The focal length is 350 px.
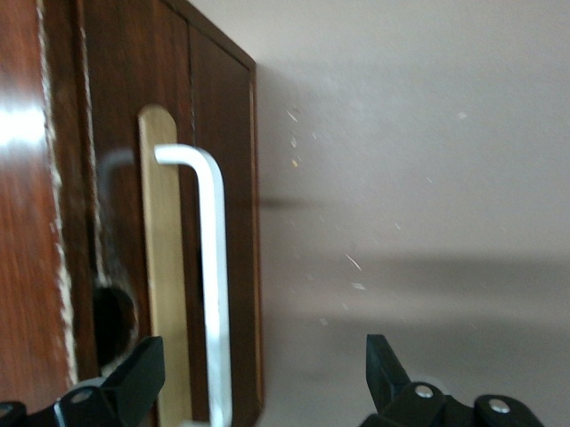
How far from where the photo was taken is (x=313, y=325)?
33.0cm

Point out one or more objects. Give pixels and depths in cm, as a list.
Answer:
- handle [214,267]: 17.0 cm

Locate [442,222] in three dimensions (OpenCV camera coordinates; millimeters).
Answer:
(129, 5, 288)

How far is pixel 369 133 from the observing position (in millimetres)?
297

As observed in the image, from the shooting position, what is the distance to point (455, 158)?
28.0 centimetres

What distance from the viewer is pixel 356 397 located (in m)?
0.325

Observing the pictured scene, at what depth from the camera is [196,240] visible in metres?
0.207

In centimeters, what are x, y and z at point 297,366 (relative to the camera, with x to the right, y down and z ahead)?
(0.9, 14.7, 33.9)

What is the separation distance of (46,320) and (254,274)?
0.202 meters

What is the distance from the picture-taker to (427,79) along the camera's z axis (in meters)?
0.279

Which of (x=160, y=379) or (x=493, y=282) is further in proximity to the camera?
(x=493, y=282)

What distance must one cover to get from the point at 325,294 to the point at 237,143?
159 millimetres

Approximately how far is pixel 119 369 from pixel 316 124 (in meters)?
0.246

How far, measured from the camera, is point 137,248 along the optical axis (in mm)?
164

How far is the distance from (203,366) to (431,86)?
0.270m

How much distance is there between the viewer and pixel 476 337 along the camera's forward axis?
0.291 metres

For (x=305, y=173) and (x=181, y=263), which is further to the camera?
(x=305, y=173)

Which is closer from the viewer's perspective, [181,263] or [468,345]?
[181,263]
